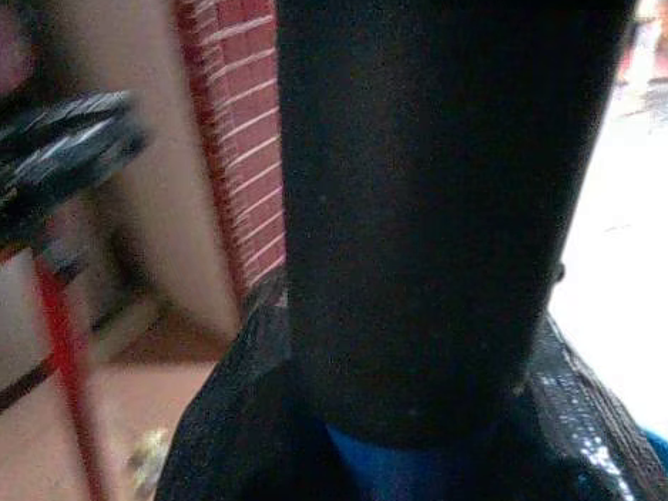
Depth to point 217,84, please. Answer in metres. 0.90
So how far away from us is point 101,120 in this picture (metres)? 0.26
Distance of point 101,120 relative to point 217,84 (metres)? 0.68
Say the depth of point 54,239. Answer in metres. 0.25
